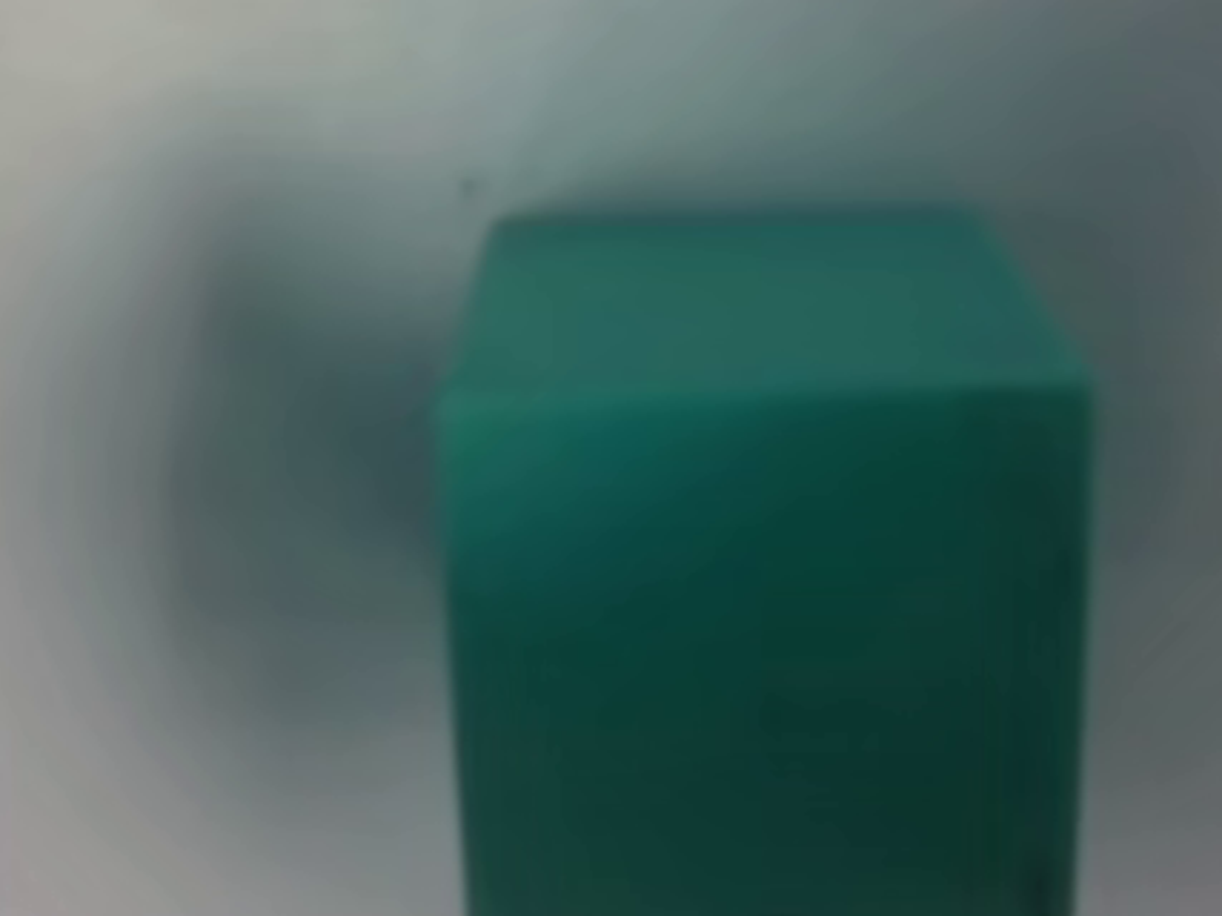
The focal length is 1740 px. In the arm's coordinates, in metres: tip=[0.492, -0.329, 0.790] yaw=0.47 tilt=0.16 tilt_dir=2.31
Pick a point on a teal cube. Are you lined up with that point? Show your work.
Teal cube: at (765, 579)
Where the gripper would land: (620, 754)
Offset right in the picture ~ 0.008 m
Offset up in the picture ~ 0.017 m
Picture right, in the arm's axes = (cos(yaw), sin(yaw)) = (cos(0.47), sin(0.47)) = (0.892, 0.453)
Picture up, in the arm's axes = (-sin(yaw), cos(yaw)) = (-0.453, 0.892)
Move = offset right * picture right + offset up * picture up = 0.008 * (0.892, 0.453) + 0.017 * (-0.453, 0.892) = (-0.001, 0.019) m
New position = tip + move = (0.492, -0.329) + (-0.001, 0.019) = (0.491, -0.310) m
Distance to move = sqrt((-0.001)**2 + 0.019**2) = 0.019 m
Lined up (within 0.02 m)? 0.019 < 0.02, so yes
